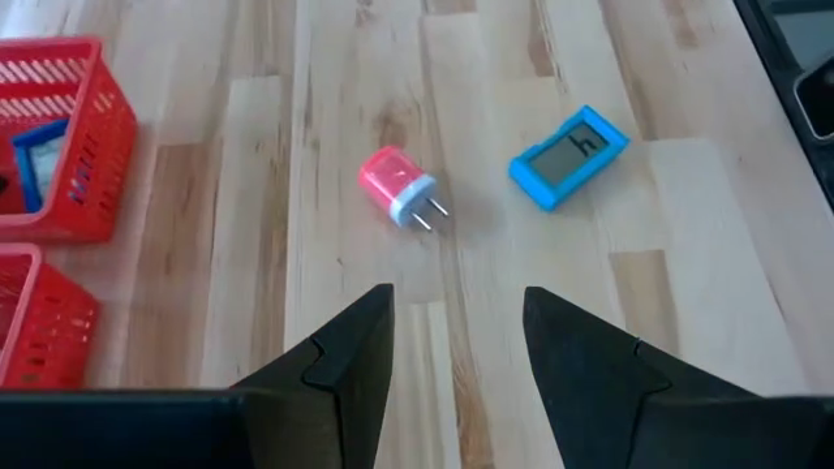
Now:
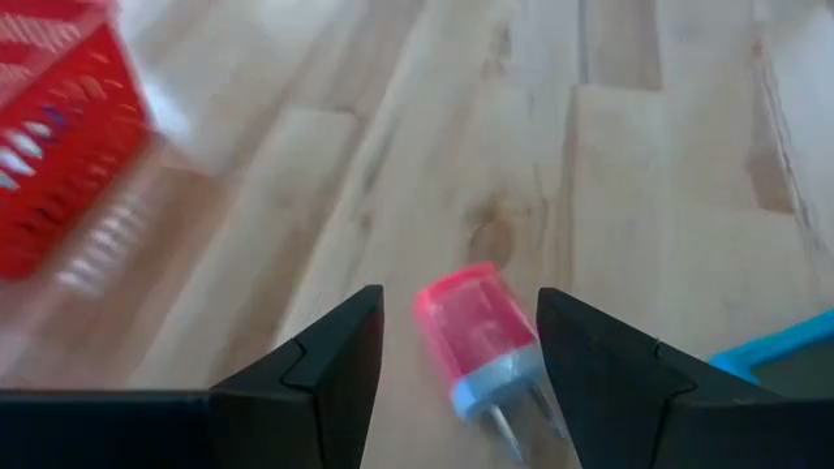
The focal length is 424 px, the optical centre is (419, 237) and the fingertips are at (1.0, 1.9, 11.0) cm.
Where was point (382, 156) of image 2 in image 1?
[309, 100]
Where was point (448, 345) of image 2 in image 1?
[382, 189]
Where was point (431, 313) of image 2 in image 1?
[369, 178]
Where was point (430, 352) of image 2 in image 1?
[373, 197]
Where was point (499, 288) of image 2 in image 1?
[400, 155]
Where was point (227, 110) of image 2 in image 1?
[188, 95]
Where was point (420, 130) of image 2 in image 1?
[328, 76]
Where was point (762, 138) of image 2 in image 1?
[535, 32]
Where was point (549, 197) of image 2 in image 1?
[419, 100]
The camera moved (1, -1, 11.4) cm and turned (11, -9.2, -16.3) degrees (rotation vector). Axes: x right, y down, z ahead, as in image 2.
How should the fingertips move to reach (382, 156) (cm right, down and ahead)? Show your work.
Same point in image 1: (309, 100)
Lens distortion: small
Without the rotation = (309, 100) rotated by (-11, 9.2, 16.3) degrees = (411, 173)
Parallax in x = 411 - 382 = 29 px
Pixels from centre = 411 - 419 = -8 px
Depth = (focal length * move right - pixels from centre * move ahead) / parallax = (424 * 1 - (-8) * 11.4) / 29 = (424 - (-91.2)) / 29 = 515.2 / 29 = 17.8 cm
Right of the camera = (x - centre x) * depth / focal length = (382 - 419) * 17.8 / 424 = -1.6 cm
Down from the camera = (y - centre y) * depth / focal length = (156 - 237) * 17.8 / 424 = -3.4 cm
From the fingertips = (right, down, depth) - fingertips = (-1.6, -3.4, 17.8) - (1.0, 1.9, 11.0) = (-2.6, -5.3, 6.8) cm
Would closing now pinch that exact spot? no
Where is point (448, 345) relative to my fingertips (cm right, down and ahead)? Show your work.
Same point in image 1: (382, 189)
Lens distortion: small
Without the rotation = (382, 189) rotated by (-11, 9.2, 16.3) degrees = (453, 271)
Parallax in y = 271 - 345 = -74 px
Pixels from centre = 271 - 237 = 34 px
Depth = (focal length * move down - pixels from centre * move ahead) / parallax = (424 * (-1) - 34 * 11.4) / (-74) = (-424 - 387.6) / (-74) = -811.6 / (-74) = 11.0 cm
Right of the camera = (x - centre x) * depth / focal length = (448 - 419) * 11.0 / 424 = 0.8 cm
Down from the camera = (y - centre y) * depth / focal length = (345 - 237) * 11.0 / 424 = 2.8 cm
From the fingertips = (right, down, depth) - fingertips = (0.8, 2.8, 11.0) - (1.0, 1.9, 11.0) = (-0.2, 0.9, 0.0) cm
Would closing now pinch that exact spot? yes
